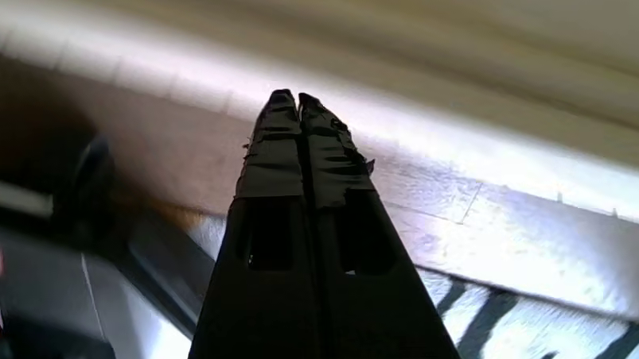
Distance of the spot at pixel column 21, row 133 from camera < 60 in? yes
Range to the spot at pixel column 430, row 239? 28.5 in
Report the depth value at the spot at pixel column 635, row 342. 30.9 in
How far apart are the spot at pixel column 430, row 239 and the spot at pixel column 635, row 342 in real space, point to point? 12.8 in
